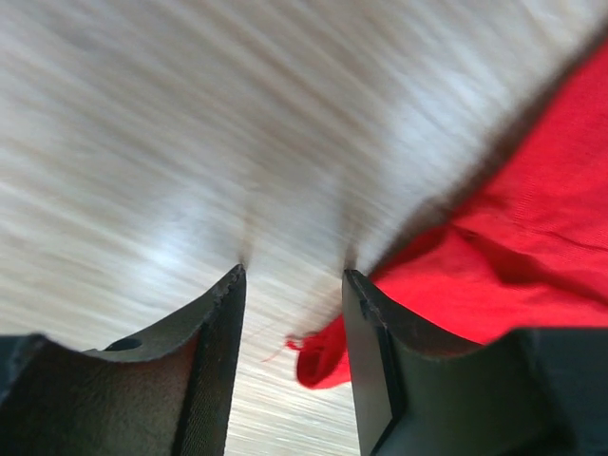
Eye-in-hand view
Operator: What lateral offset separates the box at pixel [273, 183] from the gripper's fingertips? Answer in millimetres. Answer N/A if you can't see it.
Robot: N/A
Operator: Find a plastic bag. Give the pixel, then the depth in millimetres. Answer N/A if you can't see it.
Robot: N/A
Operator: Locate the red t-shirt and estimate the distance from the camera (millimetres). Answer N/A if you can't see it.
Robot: [318, 354], 182 mm
